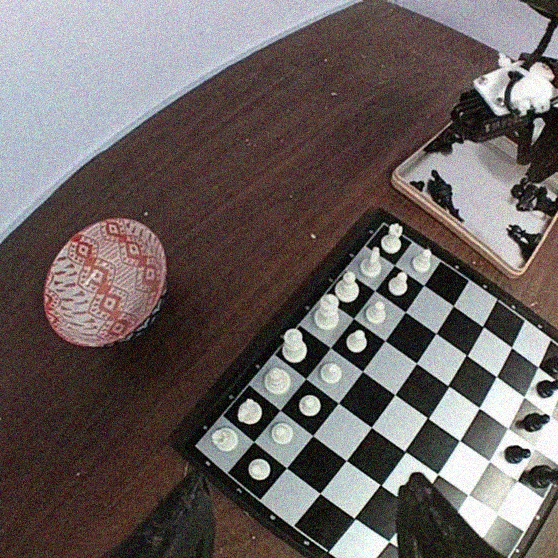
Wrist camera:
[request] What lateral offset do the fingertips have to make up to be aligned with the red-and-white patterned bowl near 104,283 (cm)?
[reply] Left 19.1 centimetres.
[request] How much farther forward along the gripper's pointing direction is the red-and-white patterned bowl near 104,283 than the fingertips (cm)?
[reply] 24.8 centimetres.
